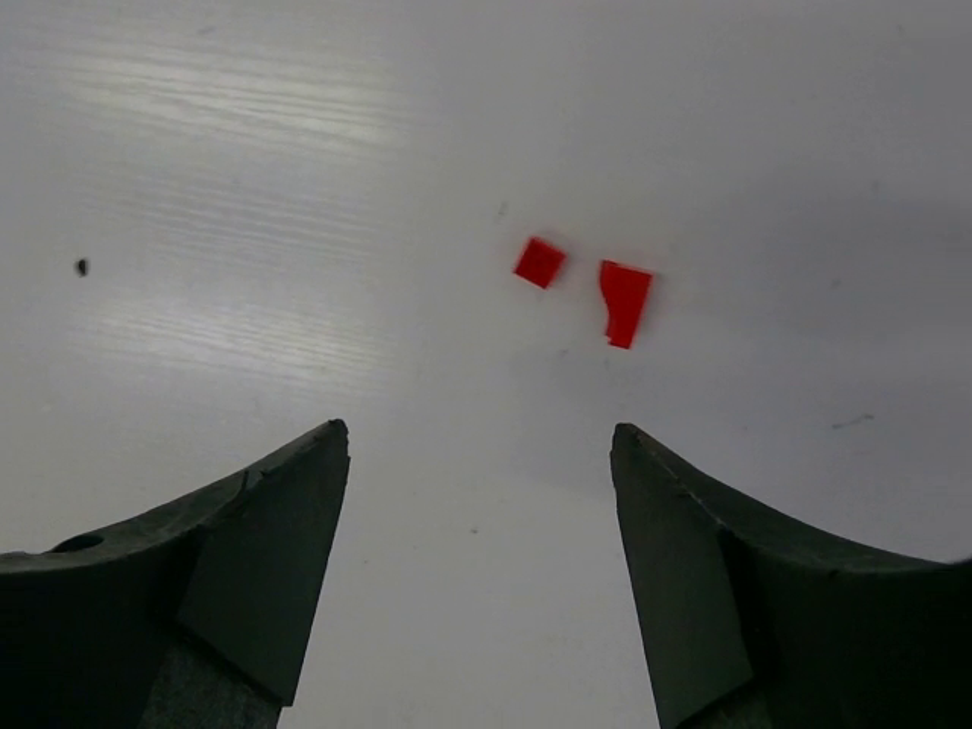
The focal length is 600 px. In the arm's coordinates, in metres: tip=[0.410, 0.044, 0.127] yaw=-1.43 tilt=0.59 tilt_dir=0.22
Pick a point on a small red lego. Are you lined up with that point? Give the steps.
Small red lego: at (538, 263)
Spot straight below the gripper: (503, 329)
Gap right in the image ~ 0.014 m
Gap up in the image ~ 0.030 m
Image right, in the arm's axes = (cos(yaw), sin(yaw)) = (cos(-1.43), sin(-1.43)) = (0.140, -0.990)
Image up, in the arm's axes = (-sin(yaw), cos(yaw)) = (0.990, 0.140)
Move = gap right * image right + gap up * image up = 0.014 * (0.140, -0.990) + 0.030 * (0.990, 0.140) = (0.032, -0.010) m
New position = tip + move = (0.410, 0.044) + (0.032, -0.010) = (0.442, 0.034) m
Distance to move = sqrt(0.032**2 + (-0.010)**2) = 0.034 m
Lined up (within 0.02 m)? 0.034 >= 0.02, so no
